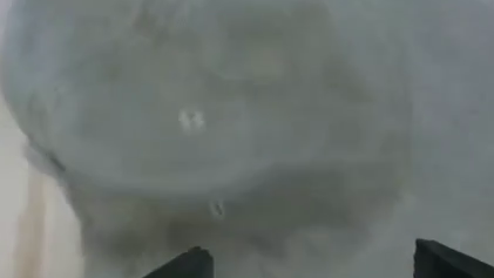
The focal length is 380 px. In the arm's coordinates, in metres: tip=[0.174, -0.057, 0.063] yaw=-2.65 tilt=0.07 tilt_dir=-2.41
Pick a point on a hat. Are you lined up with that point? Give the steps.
Hat: pixel (296, 147)
Spot straight below the gripper: (286, 177)
Error right in the image ≈ 0.004 m
Error up in the image ≈ 0.014 m
Image right, in the arm's axes = (cos(yaw), sin(yaw)) = (cos(-2.65), sin(-2.65)) = (-0.882, -0.472)
Image up, in the arm's axes = (-sin(yaw), cos(yaw)) = (0.472, -0.882)
Move = error right · image right + error up · image up = 0.004 · (-0.882, -0.472) + 0.014 · (0.472, -0.882) = (0.003, -0.014) m
New position = tip + move = (0.174, -0.057) + (0.003, -0.014) = (0.177, -0.071) m
Length of the move = √(0.003² + (-0.014)²) = 0.014 m
Lined up (within 0.02 m)? 0.014 < 0.02, so yes
